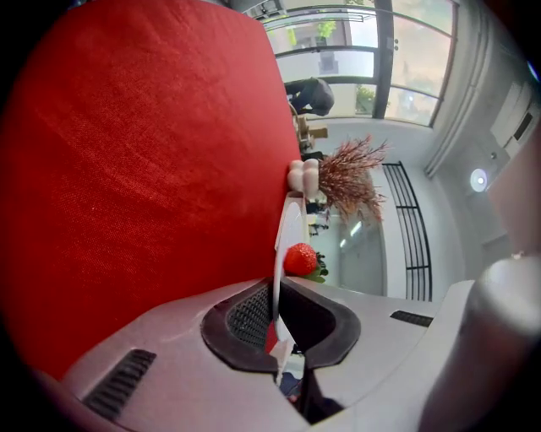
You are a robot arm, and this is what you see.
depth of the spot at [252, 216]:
0.16 meters
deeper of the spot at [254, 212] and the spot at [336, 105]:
the spot at [336, 105]
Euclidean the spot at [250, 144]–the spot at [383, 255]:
3.38 meters
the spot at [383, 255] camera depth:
2.25 meters
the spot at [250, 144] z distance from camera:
0.15 meters
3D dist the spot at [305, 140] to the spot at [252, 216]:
3.15 meters
